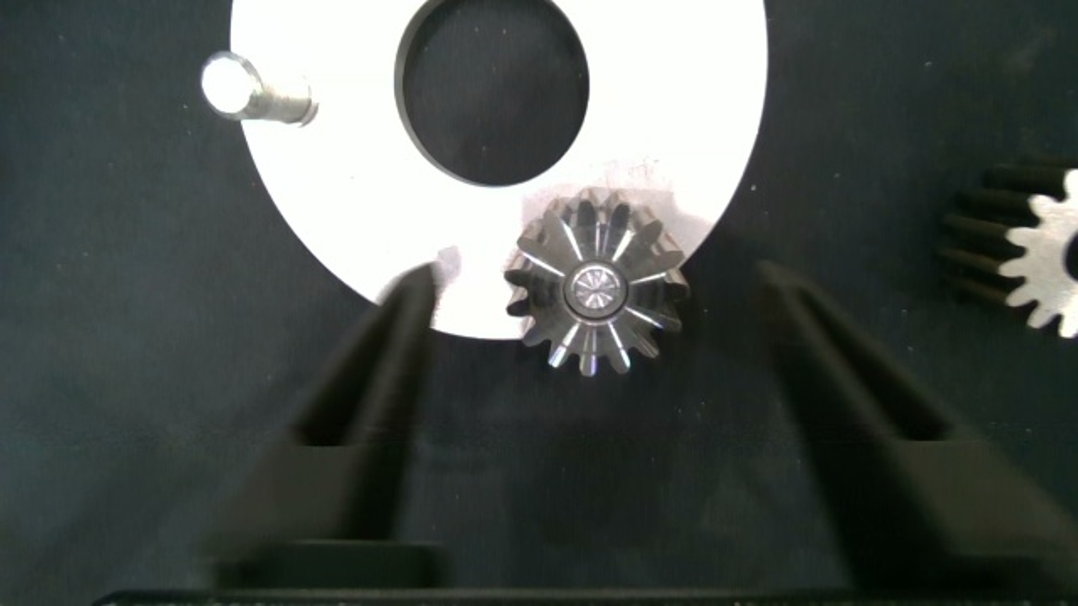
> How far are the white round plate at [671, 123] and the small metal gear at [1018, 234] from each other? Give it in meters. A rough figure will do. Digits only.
0.08
